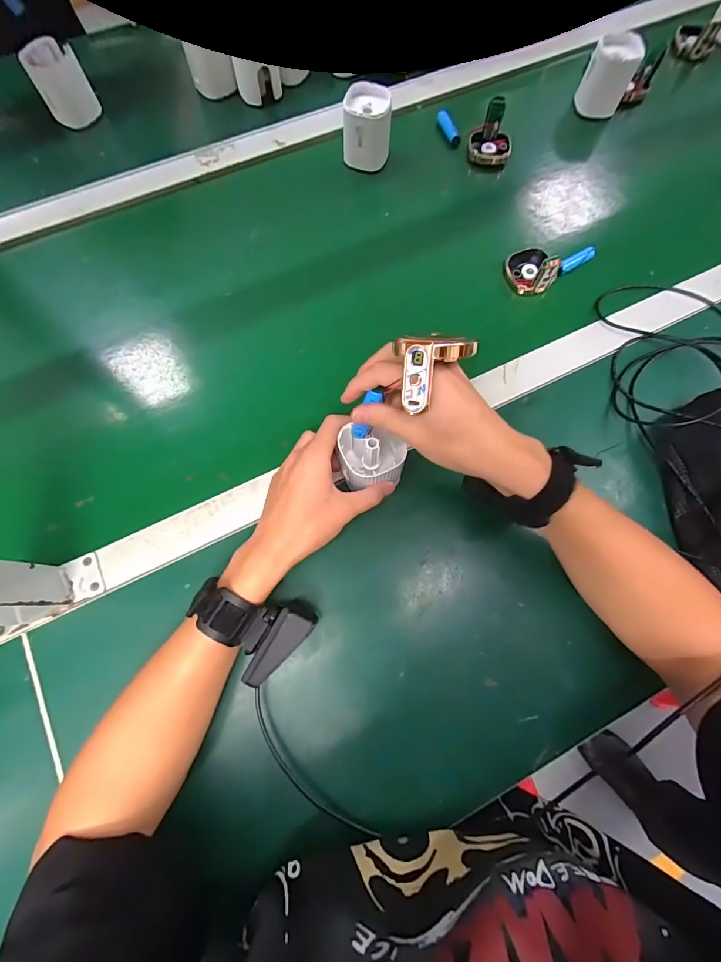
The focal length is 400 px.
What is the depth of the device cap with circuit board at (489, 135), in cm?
51.9
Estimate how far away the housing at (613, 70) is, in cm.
53.9
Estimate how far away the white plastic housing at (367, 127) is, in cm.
50.2
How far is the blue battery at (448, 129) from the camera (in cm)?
54.1
